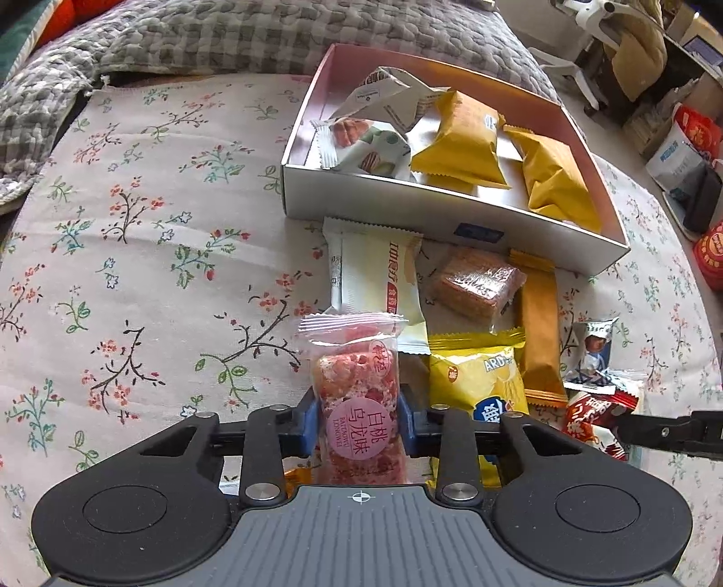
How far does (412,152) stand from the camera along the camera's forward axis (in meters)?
0.25

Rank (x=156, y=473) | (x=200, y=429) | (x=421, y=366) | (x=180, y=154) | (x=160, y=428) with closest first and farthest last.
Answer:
(x=156, y=473) → (x=200, y=429) → (x=160, y=428) → (x=421, y=366) → (x=180, y=154)

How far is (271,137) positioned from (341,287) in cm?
15.3

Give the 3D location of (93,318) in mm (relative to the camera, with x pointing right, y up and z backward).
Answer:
(-164, -4, -158)

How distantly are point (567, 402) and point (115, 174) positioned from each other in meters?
0.36

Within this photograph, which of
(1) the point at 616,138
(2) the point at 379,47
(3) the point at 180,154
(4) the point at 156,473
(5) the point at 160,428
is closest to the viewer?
(4) the point at 156,473

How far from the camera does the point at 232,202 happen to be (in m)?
0.21

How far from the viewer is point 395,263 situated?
0.644ft

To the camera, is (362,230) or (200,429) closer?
(200,429)

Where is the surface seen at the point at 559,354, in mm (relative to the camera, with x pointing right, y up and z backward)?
(125, -27, -188)

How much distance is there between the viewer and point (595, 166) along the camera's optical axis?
22.9cm

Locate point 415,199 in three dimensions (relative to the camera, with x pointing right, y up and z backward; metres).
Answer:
(0.030, 0.065, -0.184)

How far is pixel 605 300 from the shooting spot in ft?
0.76

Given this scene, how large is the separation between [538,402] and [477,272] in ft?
0.28

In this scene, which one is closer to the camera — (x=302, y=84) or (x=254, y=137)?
(x=254, y=137)

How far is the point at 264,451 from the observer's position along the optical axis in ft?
0.25

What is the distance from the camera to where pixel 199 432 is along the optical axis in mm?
81

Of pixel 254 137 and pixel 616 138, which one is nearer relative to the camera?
pixel 254 137

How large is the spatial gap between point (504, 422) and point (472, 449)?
18 millimetres

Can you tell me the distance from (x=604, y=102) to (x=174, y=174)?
203.9 centimetres

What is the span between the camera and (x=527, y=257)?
215 mm

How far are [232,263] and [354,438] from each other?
0.13 meters

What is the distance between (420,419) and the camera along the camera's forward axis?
0.10 m
